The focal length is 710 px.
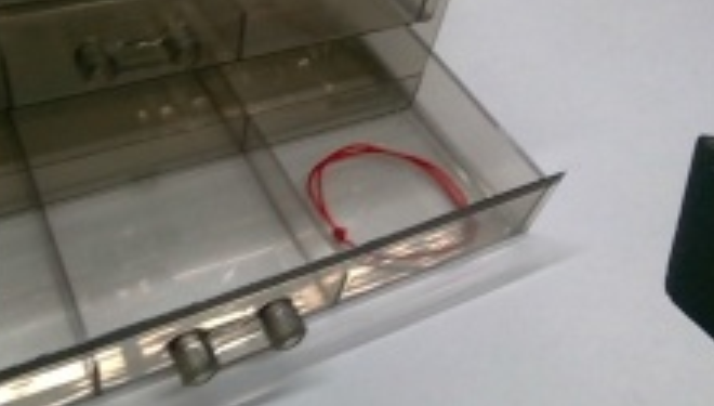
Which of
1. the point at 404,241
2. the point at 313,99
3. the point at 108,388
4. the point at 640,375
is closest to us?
the point at 108,388

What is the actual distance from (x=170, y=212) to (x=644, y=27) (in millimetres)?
259

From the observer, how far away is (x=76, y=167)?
0.746 feet

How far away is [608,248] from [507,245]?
0.121ft

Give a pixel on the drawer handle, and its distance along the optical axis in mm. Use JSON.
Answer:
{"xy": [238, 339], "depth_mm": 188}

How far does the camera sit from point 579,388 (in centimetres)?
21.6

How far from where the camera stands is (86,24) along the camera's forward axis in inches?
7.12

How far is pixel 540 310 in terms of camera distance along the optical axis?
9.12 inches

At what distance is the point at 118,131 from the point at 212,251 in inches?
2.37

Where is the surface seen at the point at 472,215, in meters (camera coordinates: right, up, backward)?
(0.033, -0.003, -0.214)

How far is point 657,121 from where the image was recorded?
1.013 ft

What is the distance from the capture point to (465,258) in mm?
239

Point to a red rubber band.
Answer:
(387, 193)

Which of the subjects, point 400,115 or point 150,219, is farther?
point 400,115

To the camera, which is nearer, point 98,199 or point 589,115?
point 98,199

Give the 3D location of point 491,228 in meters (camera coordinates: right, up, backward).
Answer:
(0.042, -0.008, -0.231)

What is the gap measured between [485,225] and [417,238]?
30 mm

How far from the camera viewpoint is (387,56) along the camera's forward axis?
0.927 ft

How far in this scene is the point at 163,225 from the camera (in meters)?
0.22
